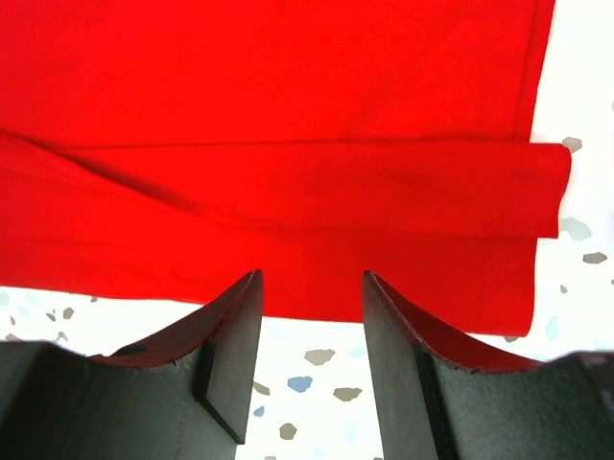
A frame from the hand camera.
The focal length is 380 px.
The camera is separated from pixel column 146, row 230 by 25cm.
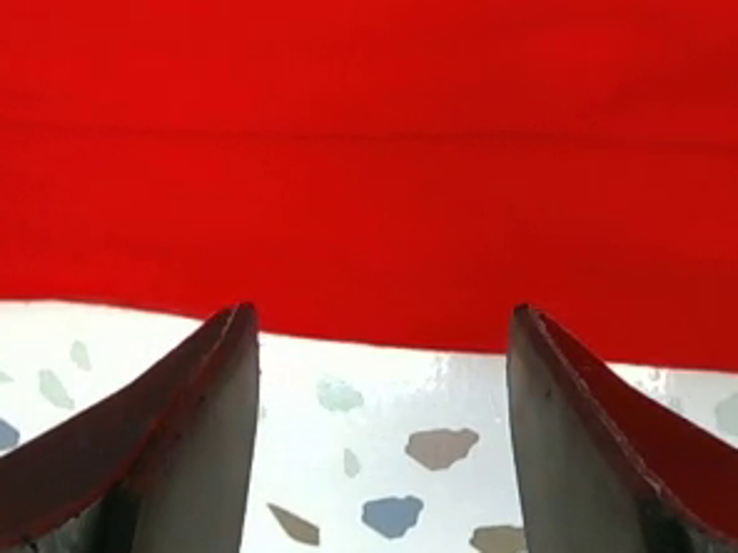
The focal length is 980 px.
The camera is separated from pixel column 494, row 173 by 25cm.
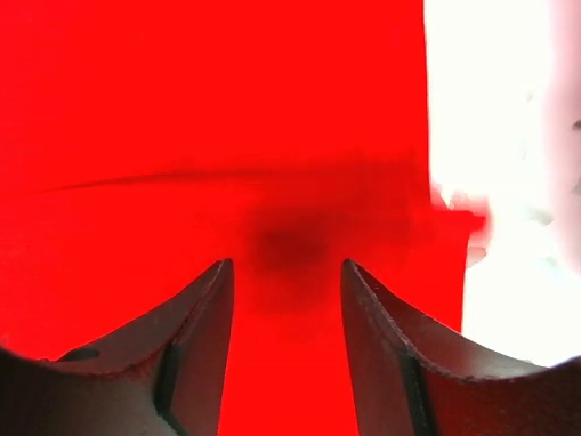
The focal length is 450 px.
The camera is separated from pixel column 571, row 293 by 18cm.
